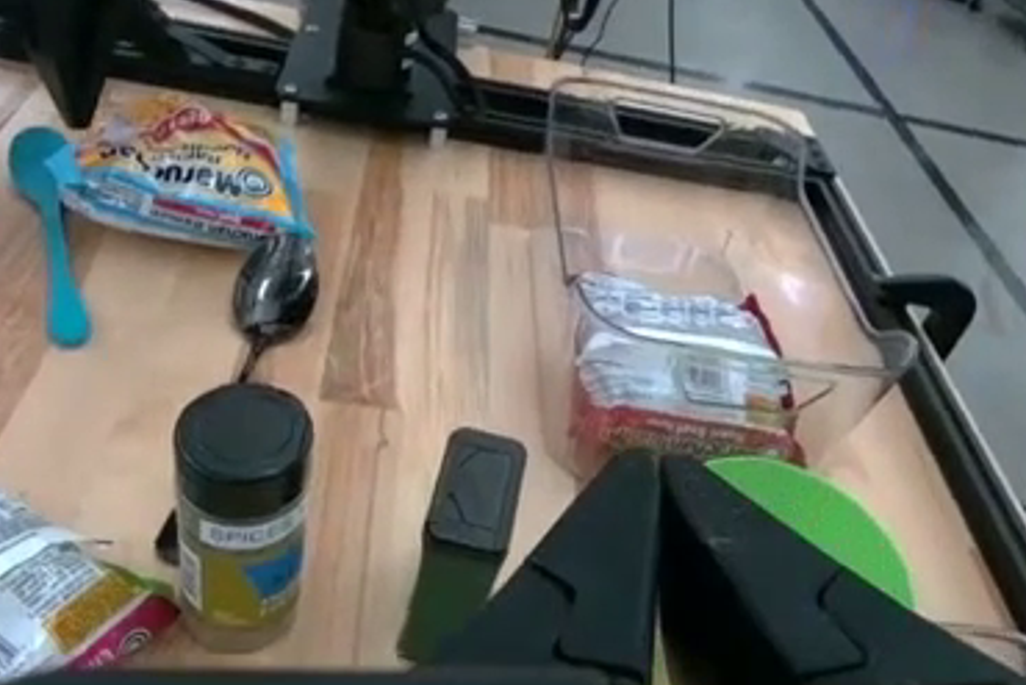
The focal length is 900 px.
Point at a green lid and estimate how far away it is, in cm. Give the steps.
Pixel: (791, 495)
Edges: (740, 457), (909, 573)
Size in pixels = sqrt((909 - 740)^2 + (573 - 457)^2) = 205 px
Actual size ≈ 9.1 cm
Depth = focal length * actual size / size in pixels = 900 * 9.1 / 205 = 40.0 cm
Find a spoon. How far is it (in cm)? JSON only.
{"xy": [40, 153], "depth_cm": 51.2}
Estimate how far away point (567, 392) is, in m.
0.467
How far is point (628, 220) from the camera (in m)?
0.662
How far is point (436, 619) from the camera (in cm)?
34.2
